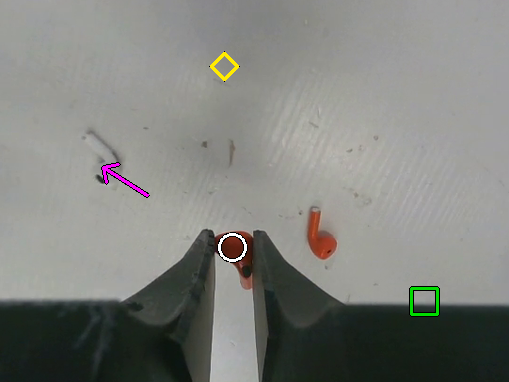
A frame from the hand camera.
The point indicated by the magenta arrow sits 20.7 centimetres from the camera.
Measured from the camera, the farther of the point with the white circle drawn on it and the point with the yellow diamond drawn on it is the point with the yellow diamond drawn on it.
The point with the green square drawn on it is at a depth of 25.4 centimetres.
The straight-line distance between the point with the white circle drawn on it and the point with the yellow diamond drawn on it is 10.8 centimetres.
